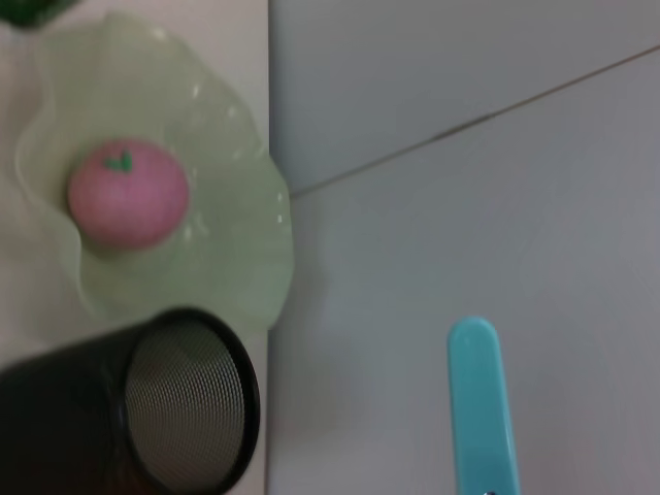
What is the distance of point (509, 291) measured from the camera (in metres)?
0.415

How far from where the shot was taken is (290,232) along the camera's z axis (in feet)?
1.501

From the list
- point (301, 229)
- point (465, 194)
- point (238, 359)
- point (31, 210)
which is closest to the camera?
point (238, 359)

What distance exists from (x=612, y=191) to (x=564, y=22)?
0.149 m

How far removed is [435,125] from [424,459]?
258 millimetres

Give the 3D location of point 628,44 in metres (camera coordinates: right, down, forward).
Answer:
(0.204, -0.143, 0.441)

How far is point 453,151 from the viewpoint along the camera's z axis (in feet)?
1.593

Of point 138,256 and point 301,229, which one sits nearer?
point 138,256

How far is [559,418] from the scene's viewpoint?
1.203 feet

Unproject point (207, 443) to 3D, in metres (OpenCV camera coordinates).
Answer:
(-0.058, 0.087, 0.282)

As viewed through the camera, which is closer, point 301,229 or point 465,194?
point 465,194

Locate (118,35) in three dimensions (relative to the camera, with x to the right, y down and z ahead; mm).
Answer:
(-129, -127, 373)

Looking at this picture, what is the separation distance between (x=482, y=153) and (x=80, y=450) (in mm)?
342

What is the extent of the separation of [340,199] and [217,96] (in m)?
0.140

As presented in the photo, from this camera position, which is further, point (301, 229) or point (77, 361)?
point (301, 229)

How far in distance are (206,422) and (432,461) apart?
170 millimetres

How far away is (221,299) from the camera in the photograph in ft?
1.359

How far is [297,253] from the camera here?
53.0cm

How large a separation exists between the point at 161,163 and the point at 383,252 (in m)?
0.191

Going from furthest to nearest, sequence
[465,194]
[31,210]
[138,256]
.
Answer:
[465,194]
[138,256]
[31,210]

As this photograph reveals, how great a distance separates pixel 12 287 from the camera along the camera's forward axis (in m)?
0.319

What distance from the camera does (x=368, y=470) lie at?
1.357 ft

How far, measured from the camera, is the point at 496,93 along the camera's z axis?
484 millimetres
